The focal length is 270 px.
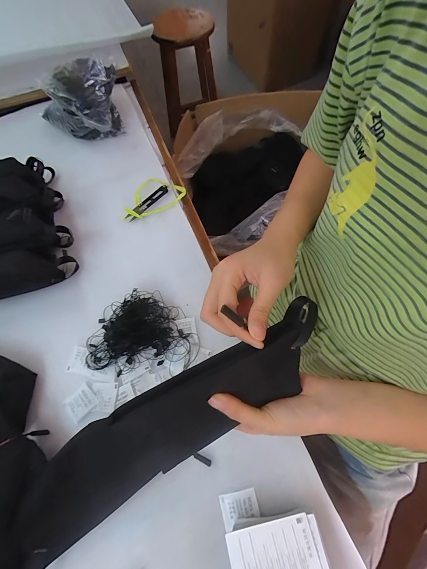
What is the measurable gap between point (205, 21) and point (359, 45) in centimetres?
139.3

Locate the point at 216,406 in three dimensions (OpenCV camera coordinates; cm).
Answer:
(0.2, 11.4, 24.8)

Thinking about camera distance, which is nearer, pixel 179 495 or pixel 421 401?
pixel 421 401

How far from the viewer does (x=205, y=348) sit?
40.2 cm

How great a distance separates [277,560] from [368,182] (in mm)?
381

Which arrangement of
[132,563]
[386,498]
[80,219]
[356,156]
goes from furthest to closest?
[80,219] > [386,498] > [132,563] > [356,156]

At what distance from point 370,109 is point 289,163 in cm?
88.0

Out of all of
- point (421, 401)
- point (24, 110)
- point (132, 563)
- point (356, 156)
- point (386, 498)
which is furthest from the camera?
point (24, 110)

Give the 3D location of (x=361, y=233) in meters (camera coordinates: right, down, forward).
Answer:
(0.134, -0.047, 0.242)

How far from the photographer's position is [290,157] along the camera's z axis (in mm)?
1015

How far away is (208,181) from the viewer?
0.979 metres

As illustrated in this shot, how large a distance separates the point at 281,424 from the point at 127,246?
39.2 centimetres

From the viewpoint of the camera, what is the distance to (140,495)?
32.3 cm

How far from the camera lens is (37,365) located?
409 millimetres

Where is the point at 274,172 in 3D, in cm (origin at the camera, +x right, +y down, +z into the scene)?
(23.6, -43.1, 102.8)

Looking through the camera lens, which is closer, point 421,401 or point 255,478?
point 421,401

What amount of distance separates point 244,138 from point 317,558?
112.8 centimetres

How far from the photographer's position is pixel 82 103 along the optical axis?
0.540m

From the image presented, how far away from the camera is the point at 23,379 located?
0.384 metres

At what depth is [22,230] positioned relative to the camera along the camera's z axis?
0.417 m

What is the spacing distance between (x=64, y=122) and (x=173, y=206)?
319 mm

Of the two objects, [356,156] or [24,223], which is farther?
[24,223]

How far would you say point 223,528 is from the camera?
308 mm
